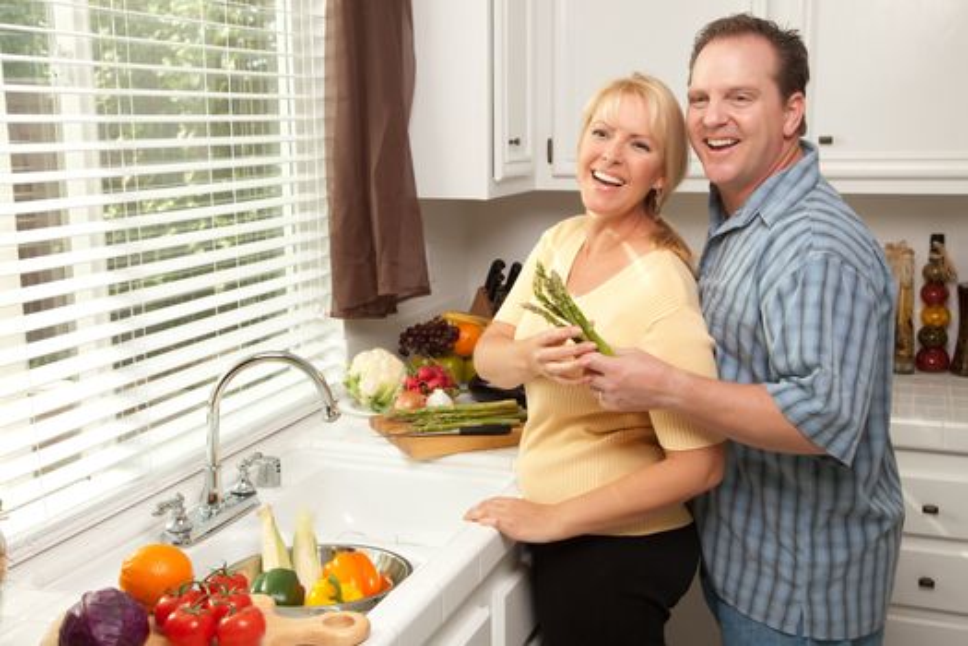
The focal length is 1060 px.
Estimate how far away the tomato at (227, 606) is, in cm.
125.3
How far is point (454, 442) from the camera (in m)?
2.12
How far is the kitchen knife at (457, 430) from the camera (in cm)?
214.1
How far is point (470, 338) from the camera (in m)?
2.70
